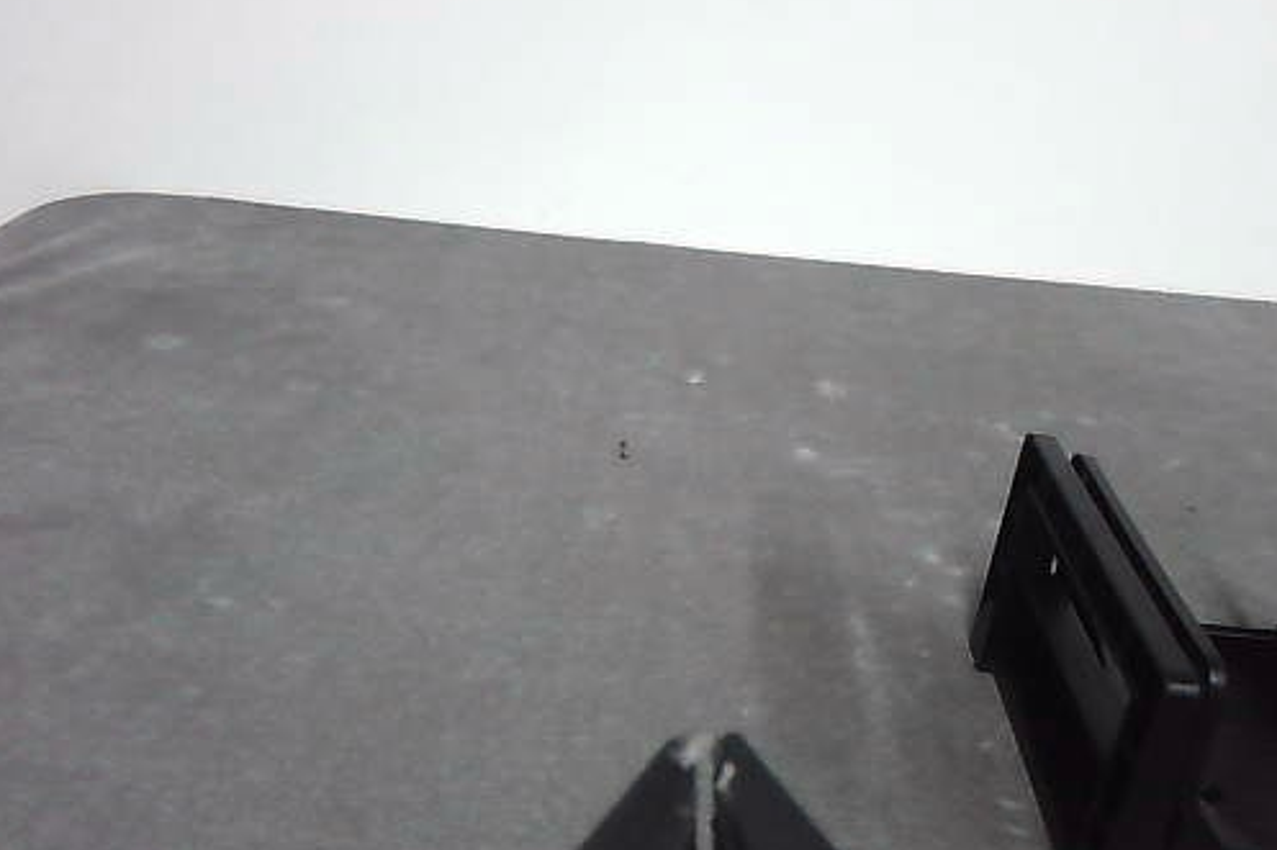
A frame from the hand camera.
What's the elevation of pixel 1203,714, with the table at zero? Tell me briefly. It's 2.8 inches up.
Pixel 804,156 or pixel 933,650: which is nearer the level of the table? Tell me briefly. Pixel 933,650 is lower.
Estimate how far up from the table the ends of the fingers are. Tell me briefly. The drop is 5.2 inches.
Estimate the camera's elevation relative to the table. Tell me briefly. The camera is at 8.6 inches.
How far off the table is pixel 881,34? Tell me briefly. Its height is 5.2 inches.
